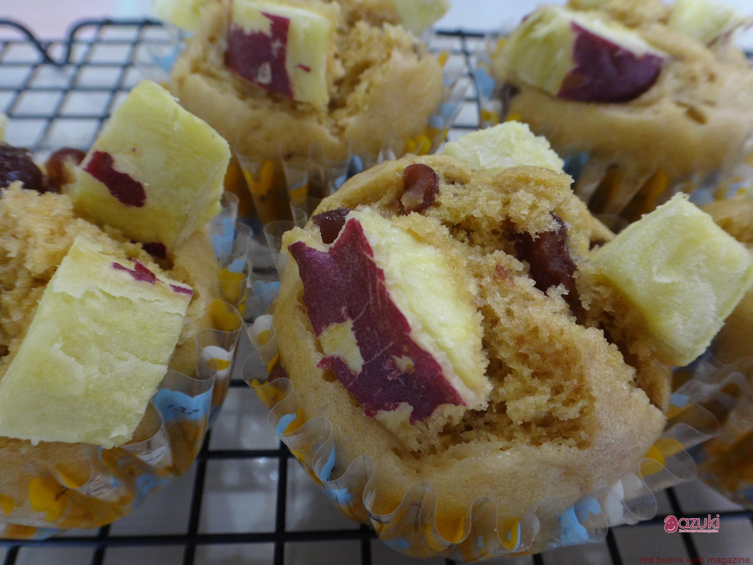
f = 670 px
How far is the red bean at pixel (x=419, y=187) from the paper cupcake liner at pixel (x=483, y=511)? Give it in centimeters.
5.1 centimeters
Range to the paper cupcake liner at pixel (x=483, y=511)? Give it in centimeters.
10.1 centimeters
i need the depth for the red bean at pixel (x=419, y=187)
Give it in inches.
4.2 inches
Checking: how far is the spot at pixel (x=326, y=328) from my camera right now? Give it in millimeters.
101 millimeters
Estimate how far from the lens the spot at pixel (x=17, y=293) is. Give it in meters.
0.099 meters
